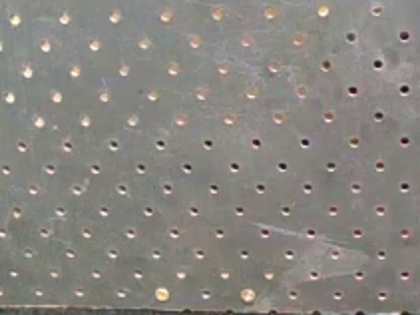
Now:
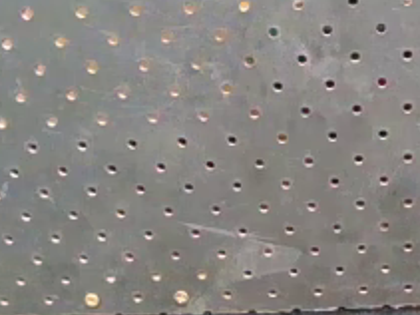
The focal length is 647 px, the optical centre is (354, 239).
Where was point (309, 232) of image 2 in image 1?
[376, 236]
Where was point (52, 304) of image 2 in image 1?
[125, 296]
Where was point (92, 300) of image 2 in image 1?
[162, 294]
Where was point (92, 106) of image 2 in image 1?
[172, 106]
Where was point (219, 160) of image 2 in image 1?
[292, 162]
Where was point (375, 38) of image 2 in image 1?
out of view
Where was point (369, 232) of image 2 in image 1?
out of view
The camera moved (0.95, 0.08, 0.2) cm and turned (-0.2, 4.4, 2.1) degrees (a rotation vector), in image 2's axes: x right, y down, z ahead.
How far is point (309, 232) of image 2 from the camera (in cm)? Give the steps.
In image 1: (376, 236)
Lens distortion: small
Corrected for the turn = (376, 236) rotated by (0.2, -4.4, -2.1) degrees = (326, 234)
Disparity in x = 326 - 309 = 17 px
Pixels from centre = 326 - 354 = -28 px
Depth = (focal length * move right - pixels from centre * move ahead) / disparity = (647 * 0.95 - (-28) * 0.2) / 17 = (614.65 - (-5.6)) / 17 = 620.25 / 17 = 36.5 cm
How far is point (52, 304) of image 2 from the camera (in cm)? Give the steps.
In image 1: (125, 296)
Lens distortion: small
Corrected for the turn = (125, 296) rotated by (0.2, -4.4, -2.1) degrees = (70, 305)
Disparity in x = 70 - 52 = 18 px
Pixels from centre = 70 - 354 = -284 px
Depth = (focal length * move right - pixels from centre * move ahead) / disparity = (647 * 0.95 - (-284) * 0.2) / 18 = (614.65 - (-56.8)) / 18 = 671.45 / 18 = 37.3 cm
